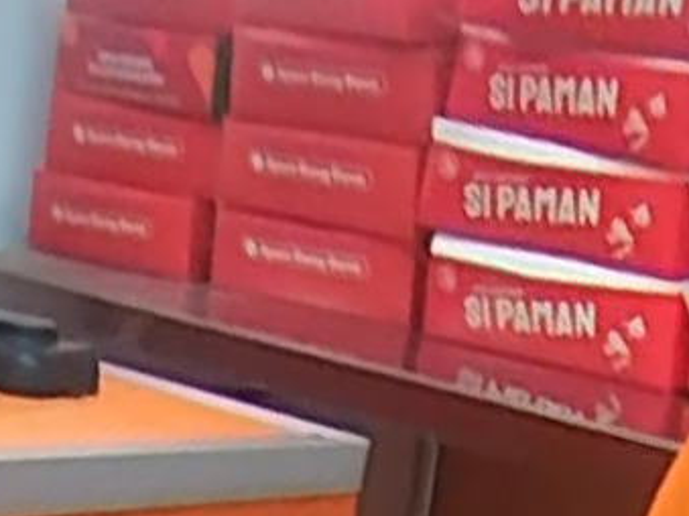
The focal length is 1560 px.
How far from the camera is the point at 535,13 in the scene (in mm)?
1000

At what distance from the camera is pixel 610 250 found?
0.998 metres

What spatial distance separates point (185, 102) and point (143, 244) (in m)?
0.139

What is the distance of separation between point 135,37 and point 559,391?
1.838 ft

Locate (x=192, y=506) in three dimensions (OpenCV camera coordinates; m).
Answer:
(-0.052, 0.086, 0.536)

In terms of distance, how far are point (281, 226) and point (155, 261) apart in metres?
0.135

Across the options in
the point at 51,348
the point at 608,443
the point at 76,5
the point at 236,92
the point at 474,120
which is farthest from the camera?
the point at 76,5

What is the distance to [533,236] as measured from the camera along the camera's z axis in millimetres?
1033

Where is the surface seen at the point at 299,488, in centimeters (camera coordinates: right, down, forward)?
(-1.6, 8.4, 57.3)

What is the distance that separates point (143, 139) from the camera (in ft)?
4.274

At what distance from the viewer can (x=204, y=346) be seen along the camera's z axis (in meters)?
1.071

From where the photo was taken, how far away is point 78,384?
624mm

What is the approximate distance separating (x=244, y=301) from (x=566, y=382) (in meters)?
0.261

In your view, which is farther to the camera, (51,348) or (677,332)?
(677,332)

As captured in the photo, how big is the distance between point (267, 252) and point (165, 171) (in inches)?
6.04

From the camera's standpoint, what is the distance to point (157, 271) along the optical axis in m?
1.260

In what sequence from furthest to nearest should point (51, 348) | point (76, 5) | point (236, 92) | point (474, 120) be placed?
point (76, 5), point (236, 92), point (474, 120), point (51, 348)

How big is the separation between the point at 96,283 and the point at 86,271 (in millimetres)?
16

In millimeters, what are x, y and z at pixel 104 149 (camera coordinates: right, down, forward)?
(-203, -93, 1315)

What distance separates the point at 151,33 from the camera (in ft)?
4.492

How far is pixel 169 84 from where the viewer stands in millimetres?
1329

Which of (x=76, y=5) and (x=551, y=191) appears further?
(x=76, y=5)

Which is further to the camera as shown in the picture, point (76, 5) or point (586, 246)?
point (76, 5)
